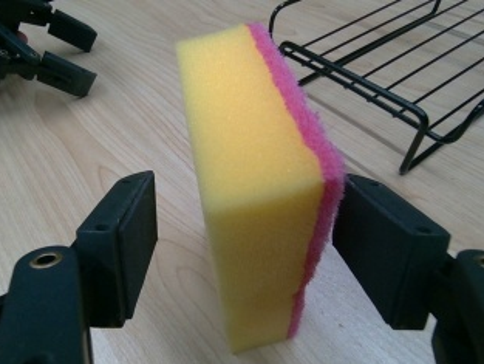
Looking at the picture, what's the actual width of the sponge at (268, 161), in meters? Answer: Something like 0.028 meters.
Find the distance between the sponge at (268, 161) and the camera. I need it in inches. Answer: Close to 2.7 inches.
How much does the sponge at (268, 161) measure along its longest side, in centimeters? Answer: Estimated 11.1 centimeters.
